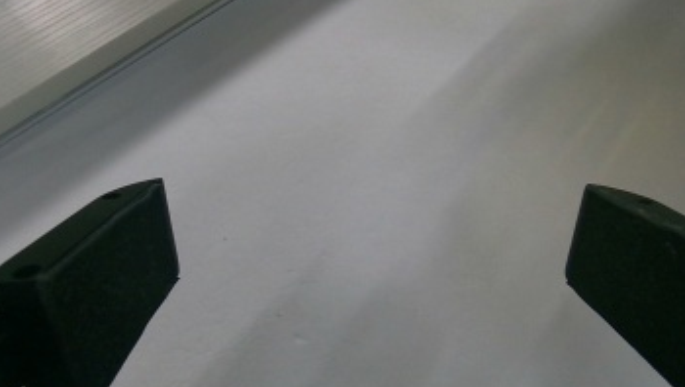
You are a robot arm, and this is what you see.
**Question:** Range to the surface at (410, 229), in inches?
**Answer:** Around 5.8 in

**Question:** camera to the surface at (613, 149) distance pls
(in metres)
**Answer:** Around 0.162 m

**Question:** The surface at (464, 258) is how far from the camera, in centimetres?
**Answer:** Around 14.0 cm

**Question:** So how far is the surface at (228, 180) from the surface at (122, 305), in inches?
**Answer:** Around 3.5 in

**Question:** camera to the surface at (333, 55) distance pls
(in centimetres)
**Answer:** Around 19.4 cm

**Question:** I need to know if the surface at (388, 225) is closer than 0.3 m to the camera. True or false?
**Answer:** True

